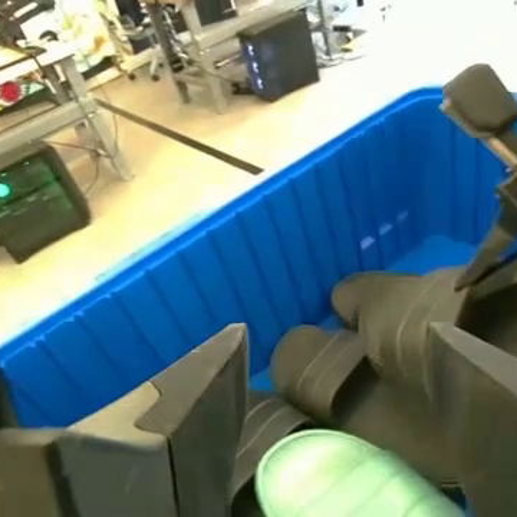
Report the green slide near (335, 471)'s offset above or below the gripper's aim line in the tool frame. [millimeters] 197 millimeters down
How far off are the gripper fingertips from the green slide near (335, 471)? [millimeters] about 256 millimeters
